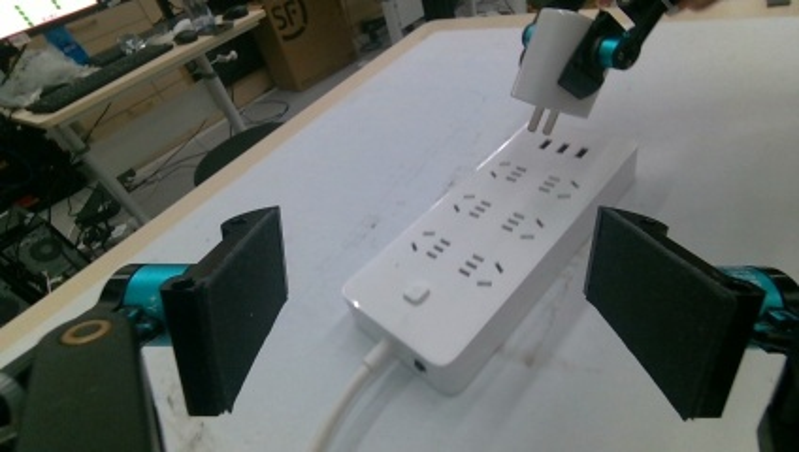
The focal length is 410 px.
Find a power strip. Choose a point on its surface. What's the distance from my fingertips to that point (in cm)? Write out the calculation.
Where the fingertips would meet: pixel (436, 249), depth ≈ 11.2 cm
Power strip: pixel (441, 296), depth ≈ 22.0 cm
Forward = object depth - fingertip depth = 22.0 - 11.2 = 10.8 cm
Right of the fingertips ≈ 1.3 cm
Down from the fingertips ≈ 3.2 cm
Distance = sqrt(forward^2 + right^2 + down^2) = sqrt(10.8^2 + 1.3^2 + 3.2^2) = 11.3 cm
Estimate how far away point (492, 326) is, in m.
0.207
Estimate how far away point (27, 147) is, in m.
2.269
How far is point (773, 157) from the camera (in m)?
0.284
